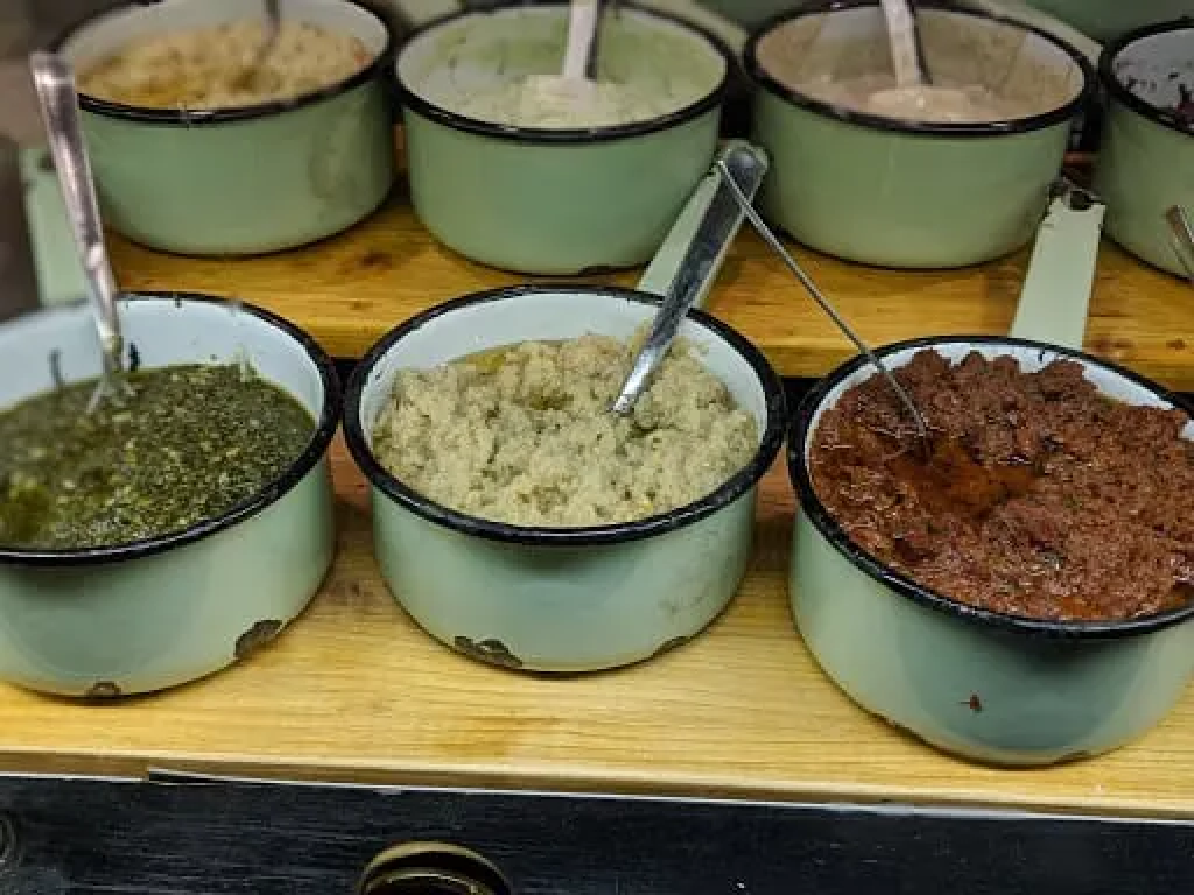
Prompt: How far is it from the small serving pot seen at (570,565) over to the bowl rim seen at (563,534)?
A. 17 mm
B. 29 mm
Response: A

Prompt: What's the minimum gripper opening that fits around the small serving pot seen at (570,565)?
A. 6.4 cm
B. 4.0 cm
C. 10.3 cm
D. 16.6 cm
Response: D

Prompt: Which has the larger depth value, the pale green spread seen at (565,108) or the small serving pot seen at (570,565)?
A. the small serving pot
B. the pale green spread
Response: B

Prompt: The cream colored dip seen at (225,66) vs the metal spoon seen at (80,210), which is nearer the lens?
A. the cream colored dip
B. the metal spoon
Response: B

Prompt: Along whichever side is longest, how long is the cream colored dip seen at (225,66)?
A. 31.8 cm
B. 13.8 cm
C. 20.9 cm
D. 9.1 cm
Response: B

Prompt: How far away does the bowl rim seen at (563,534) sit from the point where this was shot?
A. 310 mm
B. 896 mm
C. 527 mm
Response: B

